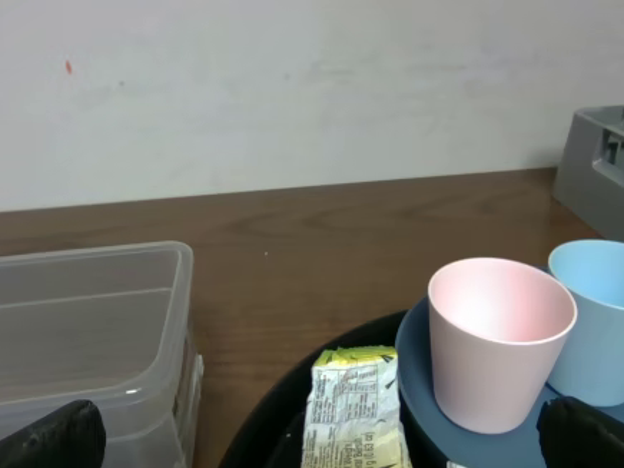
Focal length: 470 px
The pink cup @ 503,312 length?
10.0 cm
